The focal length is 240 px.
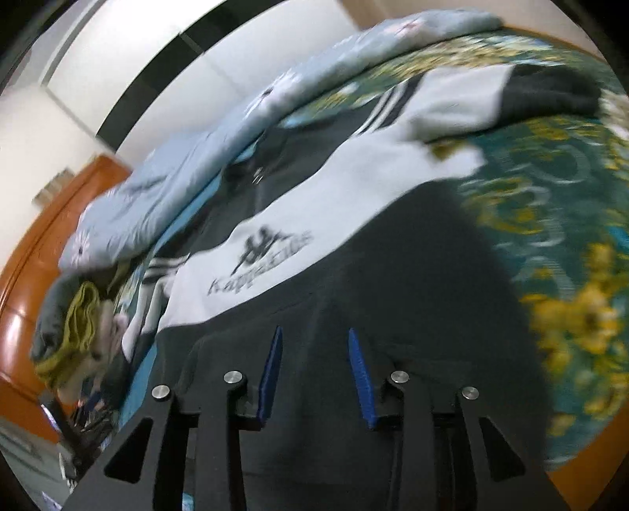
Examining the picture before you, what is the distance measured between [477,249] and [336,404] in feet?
0.408

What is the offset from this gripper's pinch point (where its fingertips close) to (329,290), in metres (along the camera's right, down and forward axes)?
(0.009, -0.024, 0.033)

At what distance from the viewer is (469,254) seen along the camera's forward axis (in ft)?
0.404

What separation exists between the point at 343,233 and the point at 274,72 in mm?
1785

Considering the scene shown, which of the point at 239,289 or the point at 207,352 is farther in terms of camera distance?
the point at 239,289

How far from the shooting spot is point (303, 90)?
47.6 cm

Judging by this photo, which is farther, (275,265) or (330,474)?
(275,265)

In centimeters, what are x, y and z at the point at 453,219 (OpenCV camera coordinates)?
(9.3, -3.5, 13.9)

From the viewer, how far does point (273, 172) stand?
33.6 cm

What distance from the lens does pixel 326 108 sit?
0.414 m

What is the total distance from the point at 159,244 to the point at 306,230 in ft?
2.073

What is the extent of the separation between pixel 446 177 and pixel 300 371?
186 millimetres

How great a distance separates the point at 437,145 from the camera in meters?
0.191

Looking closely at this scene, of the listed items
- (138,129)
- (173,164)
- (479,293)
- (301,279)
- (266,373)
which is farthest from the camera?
(138,129)

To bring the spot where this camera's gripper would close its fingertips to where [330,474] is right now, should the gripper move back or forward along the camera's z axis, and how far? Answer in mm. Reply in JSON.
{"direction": "back", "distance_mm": 33}

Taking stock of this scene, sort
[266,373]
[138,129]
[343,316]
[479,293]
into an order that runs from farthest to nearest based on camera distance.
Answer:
[138,129]
[343,316]
[479,293]
[266,373]

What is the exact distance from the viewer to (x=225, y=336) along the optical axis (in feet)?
0.657

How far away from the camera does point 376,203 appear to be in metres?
0.179

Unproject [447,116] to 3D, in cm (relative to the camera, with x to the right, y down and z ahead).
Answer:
(13.4, -15.5, 17.8)

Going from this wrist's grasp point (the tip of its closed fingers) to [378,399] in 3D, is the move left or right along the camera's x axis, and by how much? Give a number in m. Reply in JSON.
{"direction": "right", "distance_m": 0.020}

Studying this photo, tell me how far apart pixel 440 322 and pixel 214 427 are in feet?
0.384

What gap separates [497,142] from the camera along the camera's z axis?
15.0cm

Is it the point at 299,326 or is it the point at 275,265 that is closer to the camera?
the point at 299,326

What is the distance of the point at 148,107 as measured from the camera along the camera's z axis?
1.177 meters

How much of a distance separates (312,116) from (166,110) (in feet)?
5.322

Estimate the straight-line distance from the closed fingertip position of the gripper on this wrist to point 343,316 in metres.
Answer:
0.026

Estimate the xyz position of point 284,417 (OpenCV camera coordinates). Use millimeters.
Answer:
(-18, 90, 129)
